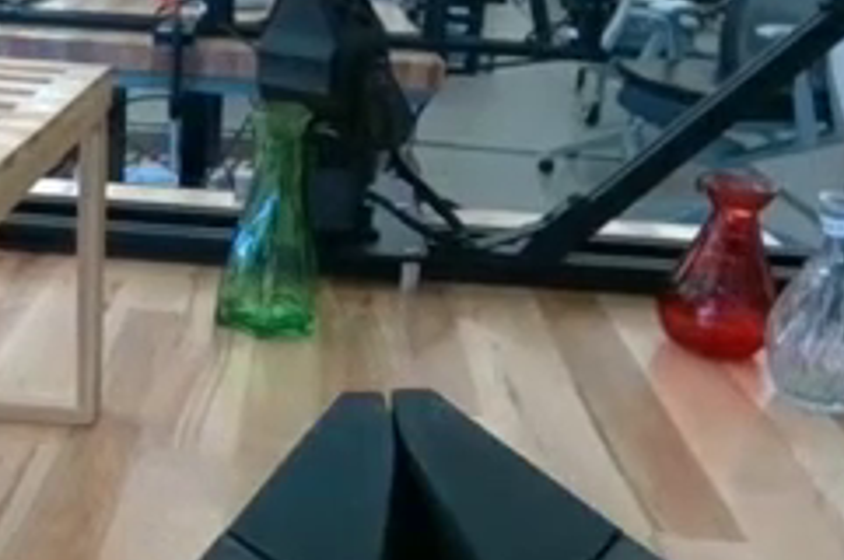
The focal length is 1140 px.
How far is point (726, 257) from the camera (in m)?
0.666
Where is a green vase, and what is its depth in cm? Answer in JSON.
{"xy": [267, 295], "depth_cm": 66.5}
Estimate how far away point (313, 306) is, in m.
0.677
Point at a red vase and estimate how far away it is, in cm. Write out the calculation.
Position in the image: (719, 292)
Edge pixels: (703, 351), (749, 168)
Span in pixels = √((749 - 703)² + (351 - 168)²) = 189 px
Actual span ≈ 11.4 cm
Distance = focal length × actual span / span in pixels = 1140 × 11.4 / 189 = 68.8 cm
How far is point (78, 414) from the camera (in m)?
0.537
